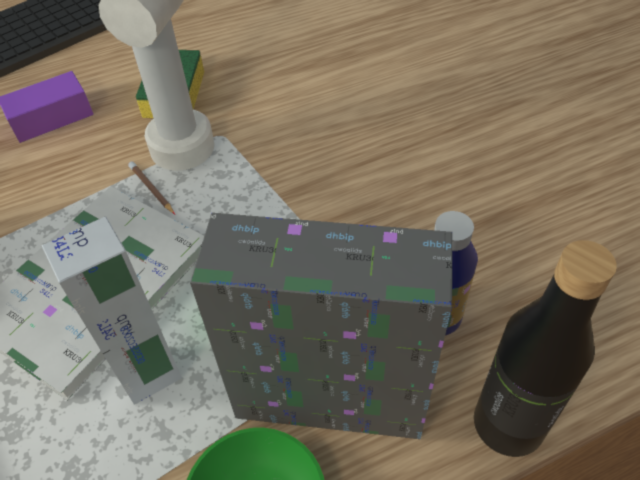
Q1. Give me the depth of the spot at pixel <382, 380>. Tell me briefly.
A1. Close to 469 millimeters.

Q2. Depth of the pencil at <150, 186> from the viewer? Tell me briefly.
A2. 725 millimeters from the camera.

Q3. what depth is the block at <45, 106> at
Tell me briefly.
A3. Maybe 771 millimeters.

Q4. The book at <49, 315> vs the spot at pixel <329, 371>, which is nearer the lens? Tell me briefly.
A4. I'd say the spot at pixel <329, 371>.

